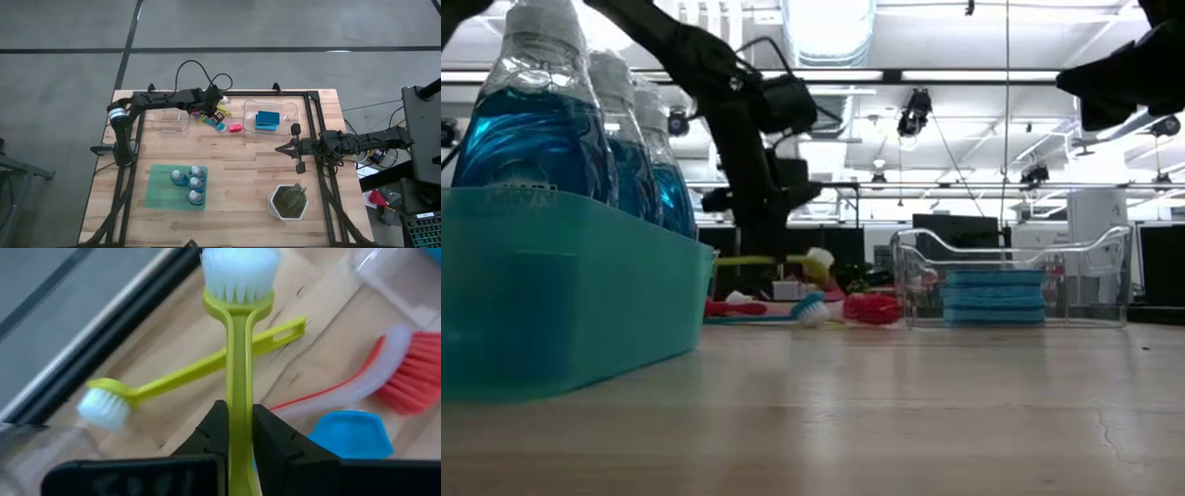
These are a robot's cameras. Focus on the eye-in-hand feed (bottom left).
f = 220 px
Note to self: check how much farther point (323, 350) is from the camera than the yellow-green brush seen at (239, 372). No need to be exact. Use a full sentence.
Behind the yellow-green brush seen at (239, 372), at a greater camera distance, sits point (323, 350), by 94 mm.
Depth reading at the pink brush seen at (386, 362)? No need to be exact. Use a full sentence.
The pink brush seen at (386, 362) has a depth from the camera of 169 mm.
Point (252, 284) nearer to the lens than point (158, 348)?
yes
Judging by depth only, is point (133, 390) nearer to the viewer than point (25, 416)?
yes
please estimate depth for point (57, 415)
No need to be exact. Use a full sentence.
In this image, the depth of point (57, 415) is roughly 214 mm.
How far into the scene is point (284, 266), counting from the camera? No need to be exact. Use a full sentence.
Relative to the camera, point (284, 266) sits at a depth of 215 mm.
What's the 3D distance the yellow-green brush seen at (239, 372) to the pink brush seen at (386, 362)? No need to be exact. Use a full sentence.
Going straight from the yellow-green brush seen at (239, 372) to the pink brush seen at (386, 362) covers 135 mm.
